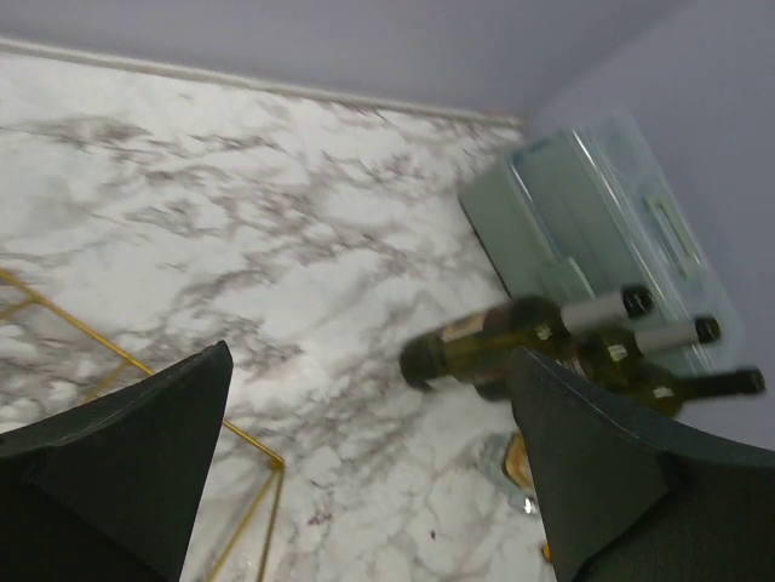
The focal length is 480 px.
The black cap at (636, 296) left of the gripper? No
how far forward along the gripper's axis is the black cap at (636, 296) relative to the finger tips 0.158 meters
